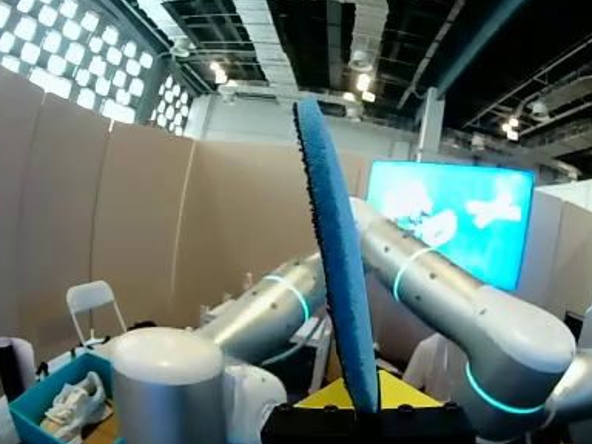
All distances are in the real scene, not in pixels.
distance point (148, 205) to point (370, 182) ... 1.77 metres
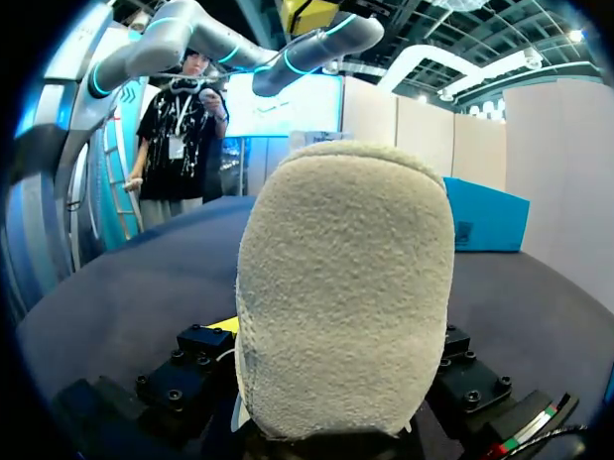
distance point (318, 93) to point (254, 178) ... 1.08 metres
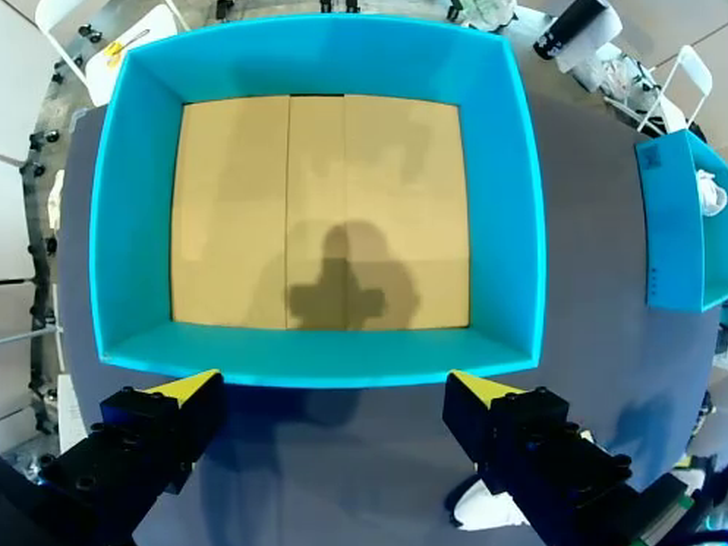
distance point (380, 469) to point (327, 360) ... 0.23 metres
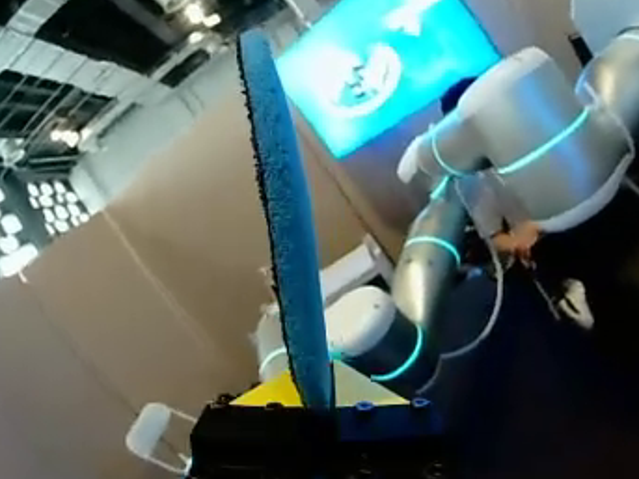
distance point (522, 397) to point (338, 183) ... 1.85 metres
